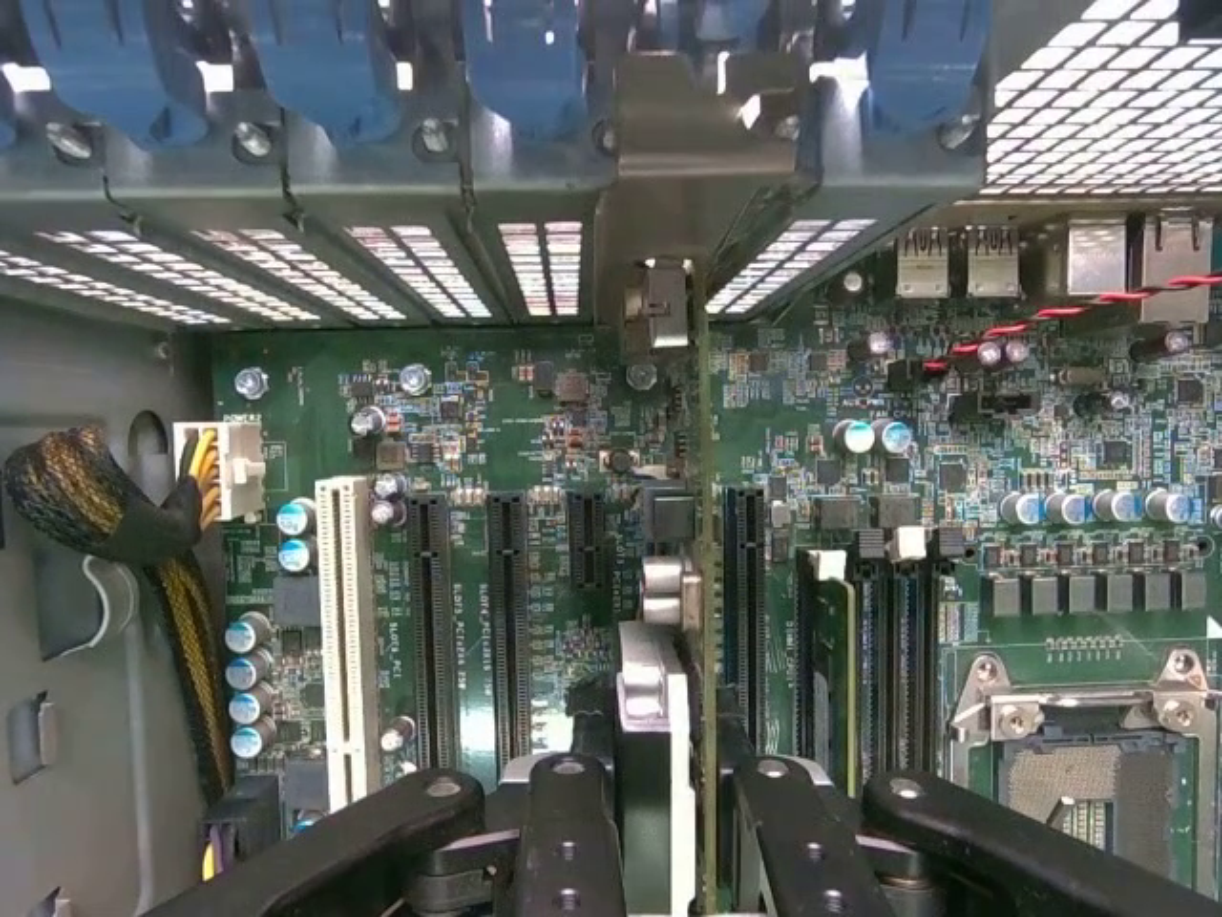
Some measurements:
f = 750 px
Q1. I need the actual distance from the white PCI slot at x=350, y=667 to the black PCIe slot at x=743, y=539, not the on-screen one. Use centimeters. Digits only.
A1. 10.4

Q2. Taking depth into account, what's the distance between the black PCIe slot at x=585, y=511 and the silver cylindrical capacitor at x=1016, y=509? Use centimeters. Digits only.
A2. 11.2

